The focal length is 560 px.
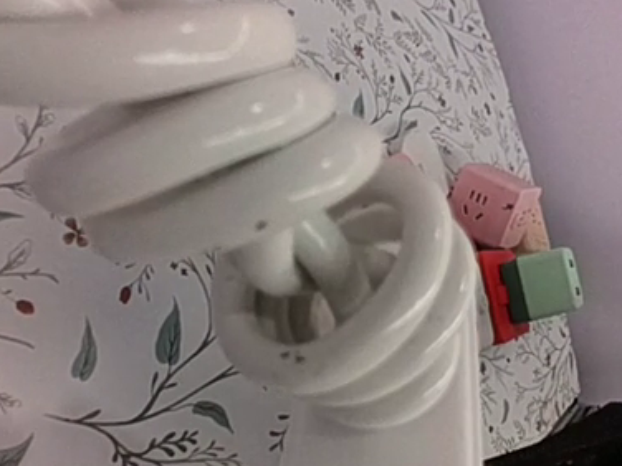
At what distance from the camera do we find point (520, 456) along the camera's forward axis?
22.2cm

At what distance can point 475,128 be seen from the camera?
60.5cm

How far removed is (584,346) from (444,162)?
41.5cm

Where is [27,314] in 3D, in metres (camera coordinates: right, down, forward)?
(-0.117, 0.032, 0.211)

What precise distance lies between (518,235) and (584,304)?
0.348 m

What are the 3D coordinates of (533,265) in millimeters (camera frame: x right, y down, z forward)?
(140, 19, 335)

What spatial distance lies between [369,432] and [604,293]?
76.1cm

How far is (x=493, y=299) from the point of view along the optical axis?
33.1 cm

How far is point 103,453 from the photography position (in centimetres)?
21.8

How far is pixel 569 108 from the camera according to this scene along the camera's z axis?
0.740m

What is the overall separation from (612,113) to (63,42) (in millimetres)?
803

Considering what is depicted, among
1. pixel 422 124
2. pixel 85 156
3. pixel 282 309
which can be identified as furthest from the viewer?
pixel 422 124

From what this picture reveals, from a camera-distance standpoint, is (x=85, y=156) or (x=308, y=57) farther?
(x=308, y=57)

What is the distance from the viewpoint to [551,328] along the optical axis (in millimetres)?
648

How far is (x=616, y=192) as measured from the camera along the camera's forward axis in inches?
27.69

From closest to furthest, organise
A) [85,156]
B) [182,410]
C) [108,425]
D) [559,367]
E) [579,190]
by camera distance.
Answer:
[85,156]
[108,425]
[182,410]
[559,367]
[579,190]

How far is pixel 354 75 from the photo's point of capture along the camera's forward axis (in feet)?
1.446

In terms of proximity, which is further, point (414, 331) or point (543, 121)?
point (543, 121)

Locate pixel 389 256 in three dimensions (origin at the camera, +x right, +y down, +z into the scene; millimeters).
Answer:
(11, 3, 77)

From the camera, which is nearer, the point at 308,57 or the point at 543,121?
the point at 308,57

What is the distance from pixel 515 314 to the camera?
13.31 inches
